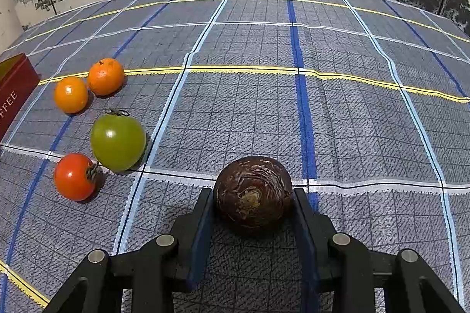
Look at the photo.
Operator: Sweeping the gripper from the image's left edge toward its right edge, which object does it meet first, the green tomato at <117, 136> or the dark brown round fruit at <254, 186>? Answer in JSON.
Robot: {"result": "the green tomato"}
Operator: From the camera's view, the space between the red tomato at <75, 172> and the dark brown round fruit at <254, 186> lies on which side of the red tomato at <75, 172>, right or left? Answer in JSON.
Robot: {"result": "right"}
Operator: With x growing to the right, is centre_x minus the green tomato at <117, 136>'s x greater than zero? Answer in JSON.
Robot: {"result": "yes"}
